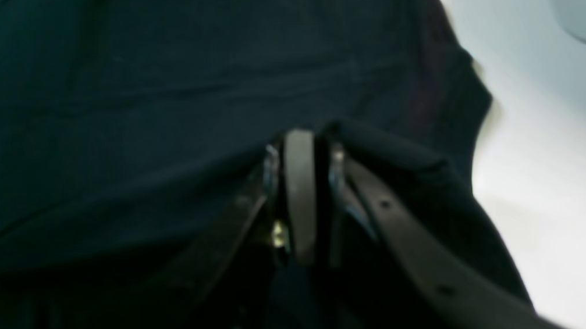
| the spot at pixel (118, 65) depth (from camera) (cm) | 23.2 |
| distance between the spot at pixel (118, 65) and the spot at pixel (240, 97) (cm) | 9.8 |
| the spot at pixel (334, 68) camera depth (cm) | 21.2 |
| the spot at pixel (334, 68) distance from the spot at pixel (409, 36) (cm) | 5.5 |
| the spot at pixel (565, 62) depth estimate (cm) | 18.9 |
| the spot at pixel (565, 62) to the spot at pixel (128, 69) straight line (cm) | 28.4 |
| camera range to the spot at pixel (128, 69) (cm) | 22.7 |
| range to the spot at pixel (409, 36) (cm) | 21.1 |
